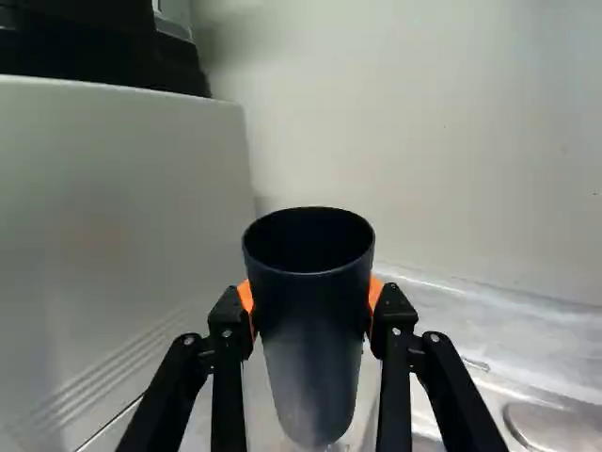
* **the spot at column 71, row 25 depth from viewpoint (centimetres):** 15.7
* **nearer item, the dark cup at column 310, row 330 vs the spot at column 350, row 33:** dark cup at column 310, row 330
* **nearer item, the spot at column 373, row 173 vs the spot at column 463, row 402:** spot at column 463, row 402
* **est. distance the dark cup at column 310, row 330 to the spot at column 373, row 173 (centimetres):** 26.1
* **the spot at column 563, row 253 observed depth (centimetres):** 24.7
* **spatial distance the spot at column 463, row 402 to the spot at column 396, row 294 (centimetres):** 5.5
